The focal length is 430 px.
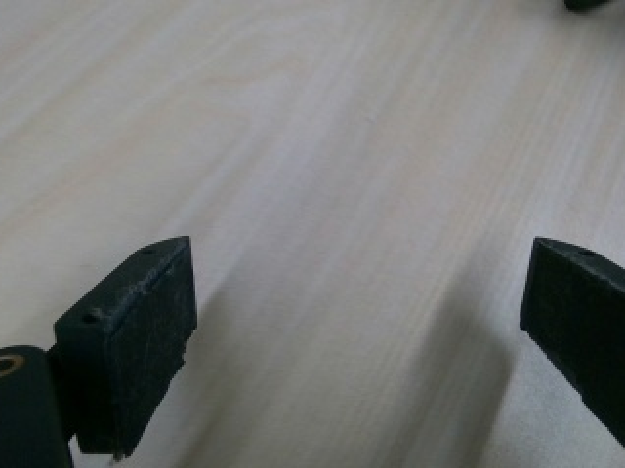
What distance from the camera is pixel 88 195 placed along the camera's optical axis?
123 millimetres

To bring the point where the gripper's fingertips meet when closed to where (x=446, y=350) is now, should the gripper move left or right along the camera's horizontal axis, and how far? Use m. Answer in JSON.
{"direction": "right", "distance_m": 0.022}

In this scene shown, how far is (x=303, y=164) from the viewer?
0.420ft

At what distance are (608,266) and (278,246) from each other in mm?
76

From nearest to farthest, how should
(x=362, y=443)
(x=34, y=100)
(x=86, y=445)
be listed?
(x=86, y=445), (x=362, y=443), (x=34, y=100)

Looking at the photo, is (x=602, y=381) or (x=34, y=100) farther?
(x=34, y=100)

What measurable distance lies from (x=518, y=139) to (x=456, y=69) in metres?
0.033

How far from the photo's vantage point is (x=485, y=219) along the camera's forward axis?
12.1cm

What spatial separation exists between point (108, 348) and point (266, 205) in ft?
0.222

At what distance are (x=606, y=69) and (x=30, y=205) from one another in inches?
7.55

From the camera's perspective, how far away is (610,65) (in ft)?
0.481

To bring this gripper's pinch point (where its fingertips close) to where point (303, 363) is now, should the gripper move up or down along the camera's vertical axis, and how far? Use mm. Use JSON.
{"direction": "down", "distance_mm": 25}

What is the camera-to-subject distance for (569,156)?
0.428 ft

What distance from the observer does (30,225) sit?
0.390 feet

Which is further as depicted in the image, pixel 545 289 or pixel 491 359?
pixel 491 359

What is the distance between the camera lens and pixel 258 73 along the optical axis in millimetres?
143

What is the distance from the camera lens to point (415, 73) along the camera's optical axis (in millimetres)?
144

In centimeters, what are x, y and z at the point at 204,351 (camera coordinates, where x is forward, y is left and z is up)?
(10.6, 2.7, -2.9)

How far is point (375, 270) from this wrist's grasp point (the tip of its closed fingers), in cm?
0.6

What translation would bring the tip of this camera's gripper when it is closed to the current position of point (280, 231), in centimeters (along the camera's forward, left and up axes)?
(0.6, 2.1, 0.8)

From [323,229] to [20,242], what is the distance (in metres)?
0.083

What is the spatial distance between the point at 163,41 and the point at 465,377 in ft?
0.470

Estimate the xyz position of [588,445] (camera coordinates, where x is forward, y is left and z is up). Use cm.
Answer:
(9.8, -6.5, -5.0)

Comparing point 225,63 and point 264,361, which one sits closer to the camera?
point 264,361

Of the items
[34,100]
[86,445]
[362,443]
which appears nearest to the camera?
[86,445]

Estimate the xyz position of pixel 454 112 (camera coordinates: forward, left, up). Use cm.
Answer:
(13.7, -4.6, 4.0)

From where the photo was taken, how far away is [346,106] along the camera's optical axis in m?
0.137
